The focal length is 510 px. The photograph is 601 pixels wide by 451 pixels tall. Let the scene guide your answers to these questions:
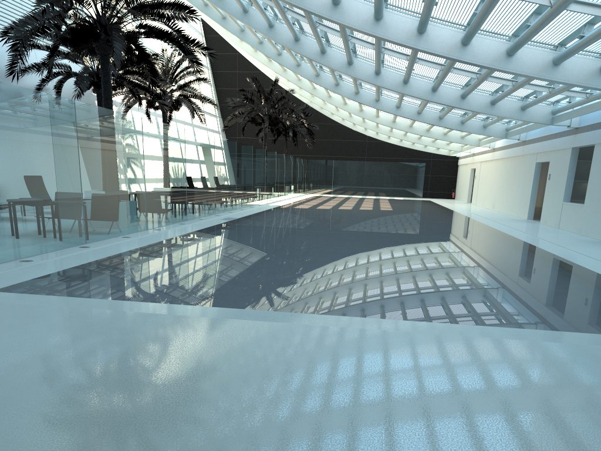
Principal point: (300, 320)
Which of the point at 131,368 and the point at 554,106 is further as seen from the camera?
the point at 554,106

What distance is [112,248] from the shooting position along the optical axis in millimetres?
9961

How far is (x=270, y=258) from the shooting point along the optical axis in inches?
376

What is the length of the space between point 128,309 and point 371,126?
31.9 m

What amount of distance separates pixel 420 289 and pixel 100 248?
6.15 metres

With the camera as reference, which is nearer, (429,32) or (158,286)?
(158,286)

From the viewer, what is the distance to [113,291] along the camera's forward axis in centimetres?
653

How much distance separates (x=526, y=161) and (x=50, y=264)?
65.9 ft

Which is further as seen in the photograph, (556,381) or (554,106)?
(554,106)

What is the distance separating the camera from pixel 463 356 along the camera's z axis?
4433 mm

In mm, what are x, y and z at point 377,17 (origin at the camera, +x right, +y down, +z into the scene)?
(1621, -6359, 10749)

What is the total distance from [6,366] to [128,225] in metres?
8.59

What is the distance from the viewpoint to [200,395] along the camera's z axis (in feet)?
11.4

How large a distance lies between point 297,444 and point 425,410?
97cm

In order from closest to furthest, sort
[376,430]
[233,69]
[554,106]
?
[376,430] → [554,106] → [233,69]

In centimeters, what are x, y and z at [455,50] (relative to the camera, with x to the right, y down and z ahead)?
(328, -572, 1082)

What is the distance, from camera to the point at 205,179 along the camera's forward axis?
666 inches

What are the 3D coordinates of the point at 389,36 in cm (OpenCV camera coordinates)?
(190, -608, 1093)

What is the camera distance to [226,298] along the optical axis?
6.40 meters

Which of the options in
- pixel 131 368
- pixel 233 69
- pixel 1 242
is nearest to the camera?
pixel 131 368

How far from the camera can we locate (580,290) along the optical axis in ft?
25.0

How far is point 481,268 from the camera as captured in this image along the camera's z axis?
927 centimetres

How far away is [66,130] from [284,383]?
792 cm
